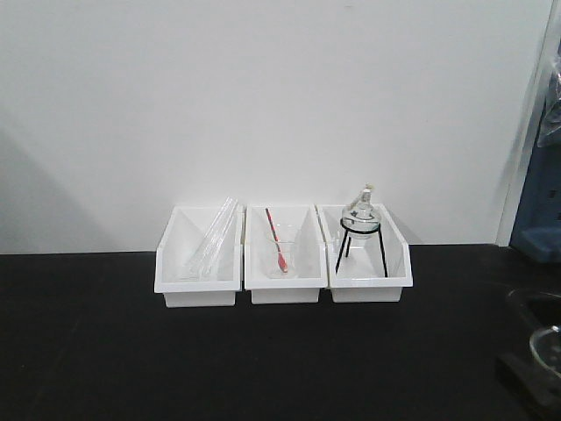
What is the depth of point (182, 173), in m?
0.94
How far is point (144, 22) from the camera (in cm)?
82.1
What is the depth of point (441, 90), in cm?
90.1
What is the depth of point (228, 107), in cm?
88.8
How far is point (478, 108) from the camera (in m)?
0.92
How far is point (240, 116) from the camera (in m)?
0.90
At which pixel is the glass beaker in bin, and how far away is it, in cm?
(280, 254), 92.7 cm
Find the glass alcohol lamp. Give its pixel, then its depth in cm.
(361, 210), 85.1 cm
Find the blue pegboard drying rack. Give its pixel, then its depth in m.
(536, 231), 0.998 m
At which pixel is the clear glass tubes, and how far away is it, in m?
(216, 238), 0.970 m
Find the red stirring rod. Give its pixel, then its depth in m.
(281, 260), 0.928 m
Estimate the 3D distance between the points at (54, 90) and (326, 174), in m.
0.58
